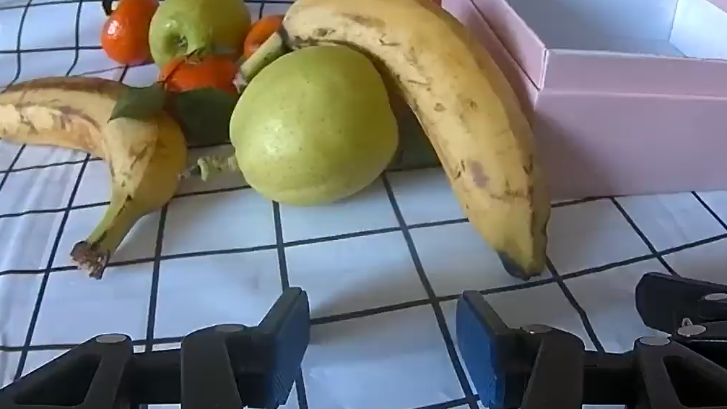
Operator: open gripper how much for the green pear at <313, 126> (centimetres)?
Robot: 6.0 cm or so.
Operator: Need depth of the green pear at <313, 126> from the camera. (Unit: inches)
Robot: About 7.2 in from the camera.
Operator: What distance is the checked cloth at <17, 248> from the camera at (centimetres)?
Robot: It's about 18.8 cm away.
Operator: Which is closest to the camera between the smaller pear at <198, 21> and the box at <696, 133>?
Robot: The box is the nearer one.
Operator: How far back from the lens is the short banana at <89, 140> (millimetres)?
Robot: The short banana at <89, 140> sits about 228 mm away.
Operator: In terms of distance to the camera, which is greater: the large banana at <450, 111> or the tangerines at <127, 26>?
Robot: The tangerines, I'd say.
